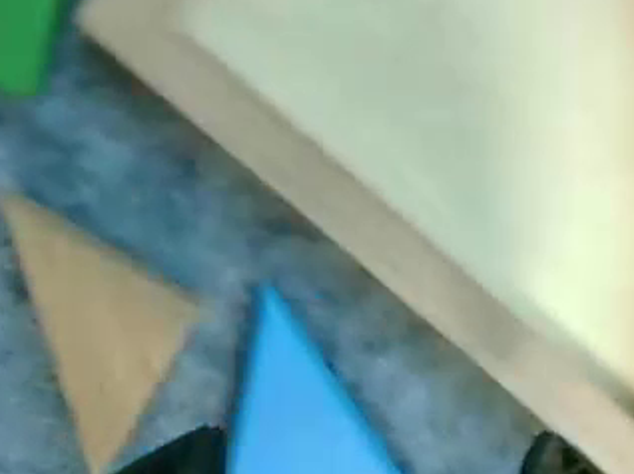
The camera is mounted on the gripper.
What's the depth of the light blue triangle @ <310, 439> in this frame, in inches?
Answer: 5.6
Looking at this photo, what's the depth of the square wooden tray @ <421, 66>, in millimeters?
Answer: 135
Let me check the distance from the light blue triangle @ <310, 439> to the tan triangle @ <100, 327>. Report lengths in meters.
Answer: 0.037
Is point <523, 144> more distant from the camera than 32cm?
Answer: nope
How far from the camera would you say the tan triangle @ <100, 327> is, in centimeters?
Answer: 13.6
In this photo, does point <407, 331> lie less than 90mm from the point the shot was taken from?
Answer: nope
